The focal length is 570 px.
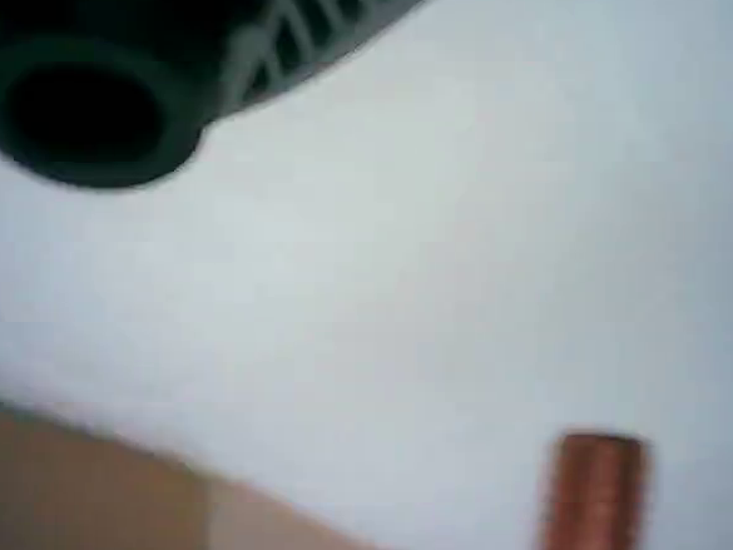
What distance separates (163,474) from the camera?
23.6 cm

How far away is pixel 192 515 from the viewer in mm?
221

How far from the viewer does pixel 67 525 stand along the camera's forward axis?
221 millimetres

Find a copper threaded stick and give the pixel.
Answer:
[594,501]

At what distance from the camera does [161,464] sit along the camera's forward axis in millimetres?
239

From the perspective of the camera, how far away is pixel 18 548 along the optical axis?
21.5cm

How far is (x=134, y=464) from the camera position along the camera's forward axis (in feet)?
0.788

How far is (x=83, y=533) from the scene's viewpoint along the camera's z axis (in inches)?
8.61

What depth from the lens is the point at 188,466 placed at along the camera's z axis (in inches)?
9.35
